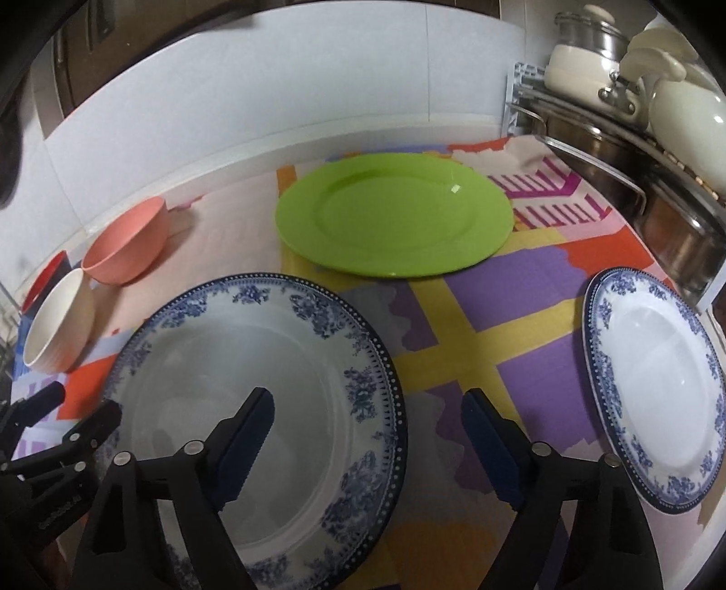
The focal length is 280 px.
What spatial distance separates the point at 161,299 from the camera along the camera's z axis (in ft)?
0.679

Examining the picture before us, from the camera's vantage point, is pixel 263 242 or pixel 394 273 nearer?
pixel 394 273

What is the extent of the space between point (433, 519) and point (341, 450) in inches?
2.19

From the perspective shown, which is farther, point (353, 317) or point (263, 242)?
point (263, 242)

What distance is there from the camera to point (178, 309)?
17.9 cm

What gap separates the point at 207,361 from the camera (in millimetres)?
164

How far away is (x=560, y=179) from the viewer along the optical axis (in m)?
0.282

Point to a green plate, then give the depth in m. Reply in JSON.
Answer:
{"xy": [393, 213], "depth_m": 0.245}

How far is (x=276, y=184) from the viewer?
30.4cm

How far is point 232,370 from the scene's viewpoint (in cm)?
15.9

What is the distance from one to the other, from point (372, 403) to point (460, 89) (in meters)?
0.438

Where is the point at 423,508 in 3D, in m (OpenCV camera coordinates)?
(0.026, 0.091, 0.105)

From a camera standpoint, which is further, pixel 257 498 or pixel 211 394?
pixel 211 394

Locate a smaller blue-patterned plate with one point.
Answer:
[658,381]

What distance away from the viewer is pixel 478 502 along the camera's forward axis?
0.103 m

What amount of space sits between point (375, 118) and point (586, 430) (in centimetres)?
41.2

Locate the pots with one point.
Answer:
[604,68]

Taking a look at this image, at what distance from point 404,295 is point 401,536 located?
0.146 metres

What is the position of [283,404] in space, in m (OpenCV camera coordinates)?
(-0.046, 0.050, 0.143)

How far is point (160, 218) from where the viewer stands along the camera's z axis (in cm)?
22.0
